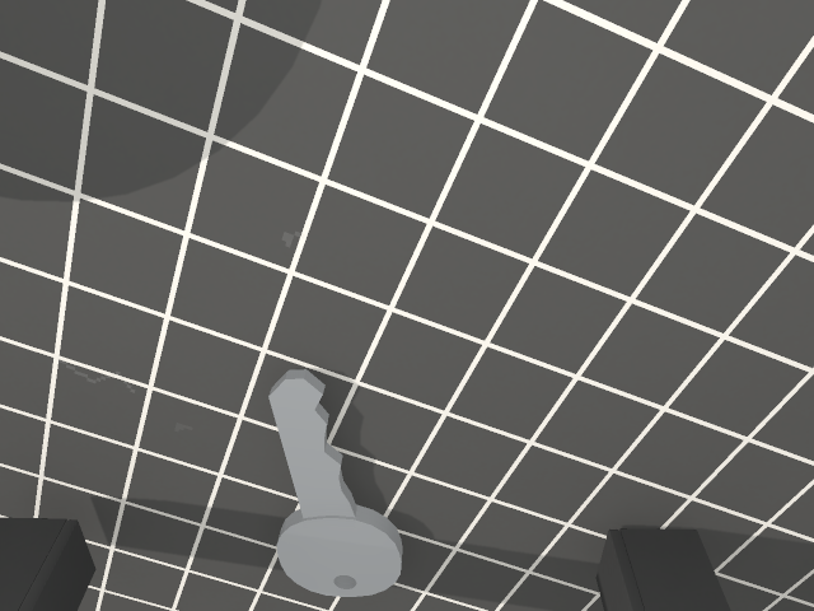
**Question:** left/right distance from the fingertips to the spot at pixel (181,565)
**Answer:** Left 3.1 cm

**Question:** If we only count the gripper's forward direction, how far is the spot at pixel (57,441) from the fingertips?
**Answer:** 0.6 cm

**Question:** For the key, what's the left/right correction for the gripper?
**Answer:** Left 0.2 cm

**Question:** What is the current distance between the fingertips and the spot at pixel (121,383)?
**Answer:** 4.4 cm

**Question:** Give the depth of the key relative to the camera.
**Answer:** 11.0 cm

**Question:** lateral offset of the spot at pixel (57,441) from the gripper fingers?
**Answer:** Left 4.5 cm

